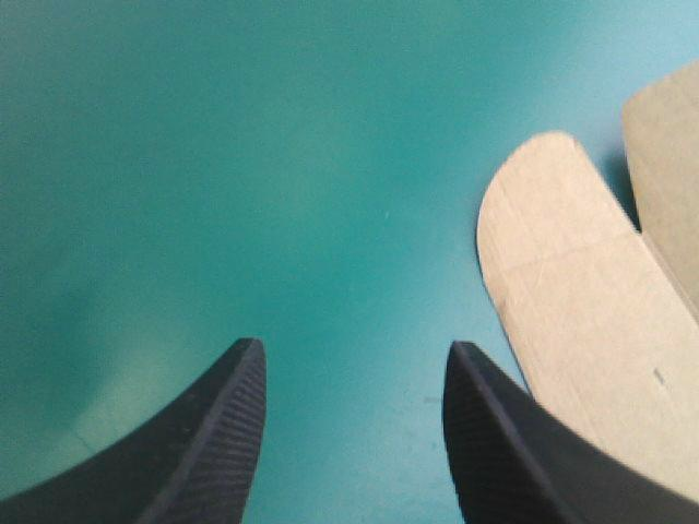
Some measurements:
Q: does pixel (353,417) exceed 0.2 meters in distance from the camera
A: Yes
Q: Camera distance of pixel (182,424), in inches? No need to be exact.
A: Around 3 inches
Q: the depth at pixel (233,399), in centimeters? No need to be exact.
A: Around 9 centimeters
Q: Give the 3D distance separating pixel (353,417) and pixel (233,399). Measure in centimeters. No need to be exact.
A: Around 22 centimeters
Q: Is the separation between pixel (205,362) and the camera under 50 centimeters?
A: Yes
